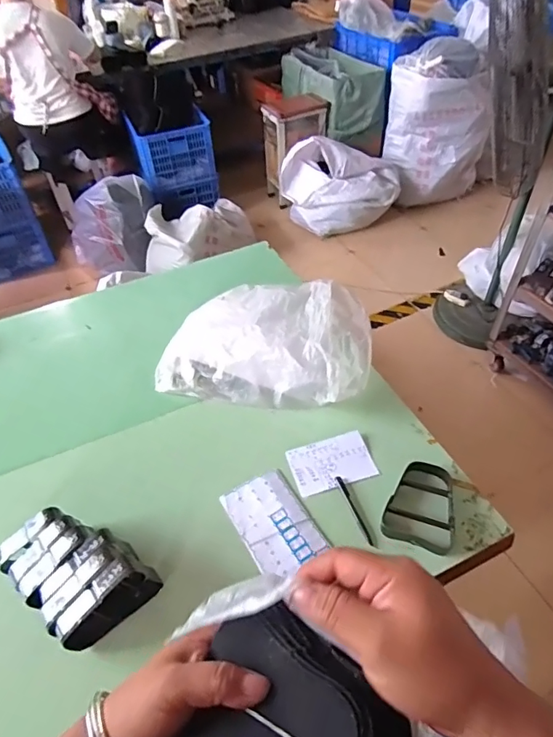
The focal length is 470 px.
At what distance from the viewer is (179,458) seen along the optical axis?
992 mm

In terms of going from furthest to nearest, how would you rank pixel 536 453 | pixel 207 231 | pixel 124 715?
pixel 207 231 > pixel 536 453 > pixel 124 715

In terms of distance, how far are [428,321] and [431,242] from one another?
2.362ft

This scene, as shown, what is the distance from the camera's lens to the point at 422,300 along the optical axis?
2318 mm

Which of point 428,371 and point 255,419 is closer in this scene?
point 255,419

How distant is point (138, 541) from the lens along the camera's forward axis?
0.803 m

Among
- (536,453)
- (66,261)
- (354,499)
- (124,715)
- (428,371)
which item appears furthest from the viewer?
(66,261)

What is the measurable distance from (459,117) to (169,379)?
2287 millimetres

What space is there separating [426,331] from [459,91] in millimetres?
1283

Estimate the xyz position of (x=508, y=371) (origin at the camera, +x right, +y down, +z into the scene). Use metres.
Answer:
(0.981, 0.012, 2.004)

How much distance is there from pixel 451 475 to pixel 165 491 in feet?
1.832

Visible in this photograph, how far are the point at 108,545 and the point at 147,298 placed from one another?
0.775 m

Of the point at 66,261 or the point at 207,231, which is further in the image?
the point at 66,261

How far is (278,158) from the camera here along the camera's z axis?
273.2 cm

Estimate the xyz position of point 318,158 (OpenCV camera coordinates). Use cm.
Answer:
(22.8, -115.4, 260.0)

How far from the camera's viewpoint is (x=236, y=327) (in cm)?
102.4

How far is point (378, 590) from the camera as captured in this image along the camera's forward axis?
0.274 metres

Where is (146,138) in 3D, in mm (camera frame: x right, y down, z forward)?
(-675, -1196, 2457)

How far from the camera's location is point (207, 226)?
2.284 metres

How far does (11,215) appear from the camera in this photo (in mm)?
2452

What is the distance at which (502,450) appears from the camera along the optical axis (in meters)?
1.799

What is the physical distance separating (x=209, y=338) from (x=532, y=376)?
1.390m

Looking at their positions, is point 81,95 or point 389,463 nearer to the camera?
point 389,463
